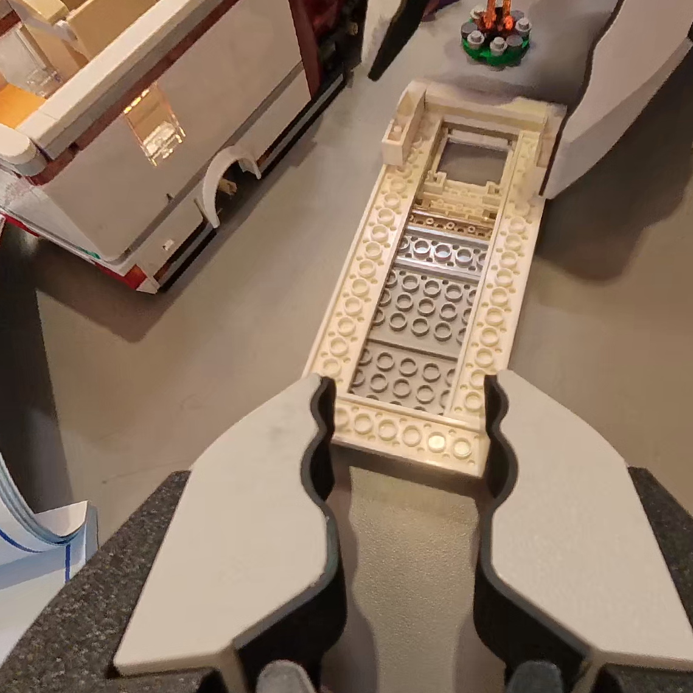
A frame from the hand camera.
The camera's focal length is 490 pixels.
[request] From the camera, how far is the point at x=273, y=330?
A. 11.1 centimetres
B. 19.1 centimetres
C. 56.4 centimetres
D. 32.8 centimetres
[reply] B.
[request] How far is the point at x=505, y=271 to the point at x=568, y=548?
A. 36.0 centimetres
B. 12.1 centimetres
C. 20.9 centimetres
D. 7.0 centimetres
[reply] B.
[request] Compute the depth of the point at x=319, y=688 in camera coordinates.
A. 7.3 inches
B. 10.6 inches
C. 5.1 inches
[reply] C.
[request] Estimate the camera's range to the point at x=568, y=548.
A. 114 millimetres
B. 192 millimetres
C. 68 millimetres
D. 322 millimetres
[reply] C.
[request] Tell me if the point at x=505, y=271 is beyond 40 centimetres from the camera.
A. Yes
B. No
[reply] B.
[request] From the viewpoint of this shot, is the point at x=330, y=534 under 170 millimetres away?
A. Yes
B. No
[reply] A.
